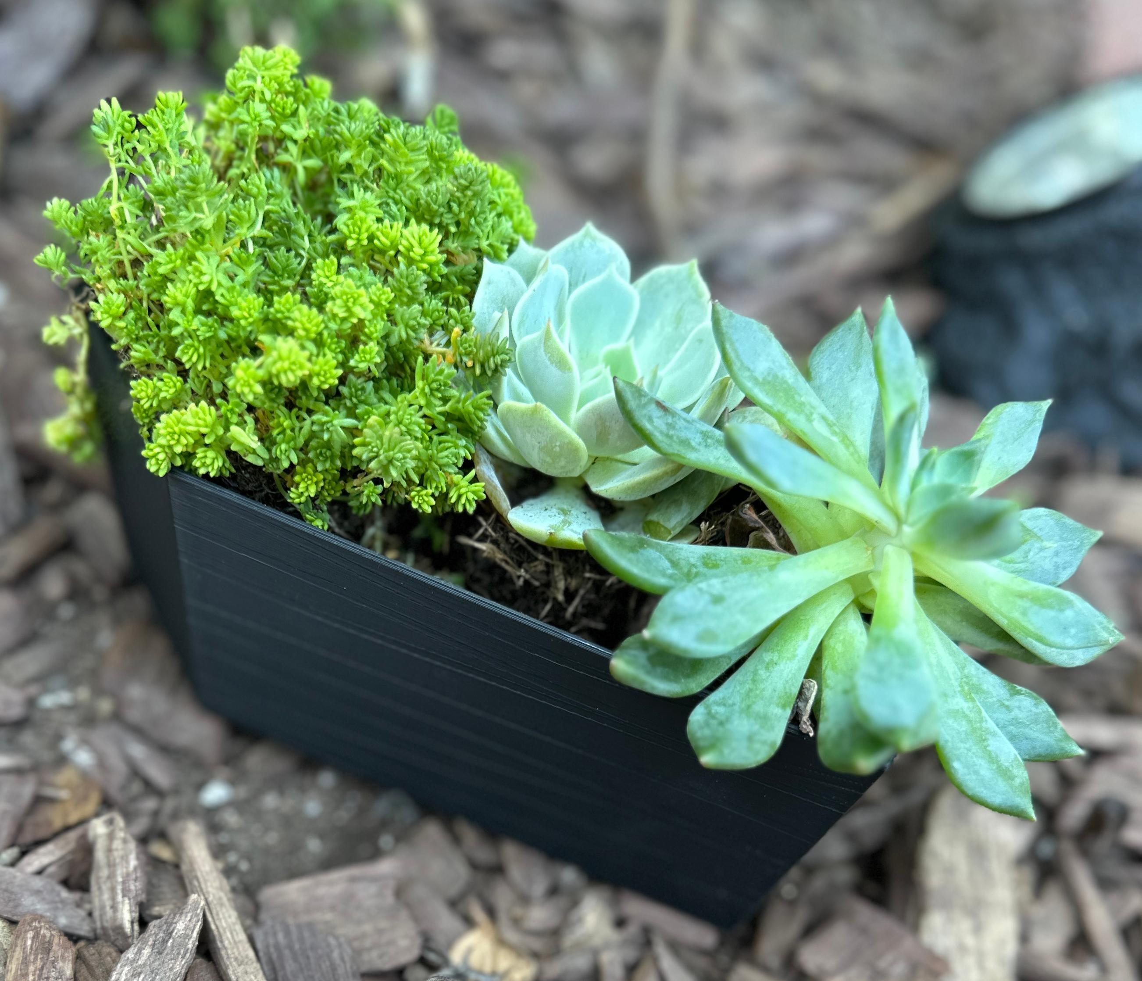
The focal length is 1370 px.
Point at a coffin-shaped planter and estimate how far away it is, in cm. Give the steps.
Location: (457, 697)
Opposite edges: (120, 503), (783, 868)
Apparent size = sqrt((783 - 120)^2 + (868 - 503)^2) = 757 px
True size: about 16.7 cm
Depth = focal length * true size / apparent size = 1370 * 16.7 / 757 = 30.2 cm
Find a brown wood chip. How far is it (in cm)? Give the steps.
Location: (352, 911)
Opposite edges: (266, 886), (419, 933)
Apparent size = sqrt((419 - 266)^2 + (933 - 886)^2) = 160 px
True size: about 3.7 cm
Depth = focal length * true size / apparent size = 1370 * 3.7 / 160 = 31.7 cm
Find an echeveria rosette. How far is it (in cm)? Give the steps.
Location: (861, 572)
Opposite edges: (619, 385), (1071, 755)
Apparent size = sqrt((1071 - 619)^2 + (755 - 385)^2) = 584 px
True size: about 11.5 cm
Depth = focal length * true size / apparent size = 1370 * 11.5 / 584 = 27.0 cm
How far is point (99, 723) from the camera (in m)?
0.350
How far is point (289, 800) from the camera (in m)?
0.347
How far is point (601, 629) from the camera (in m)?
0.309
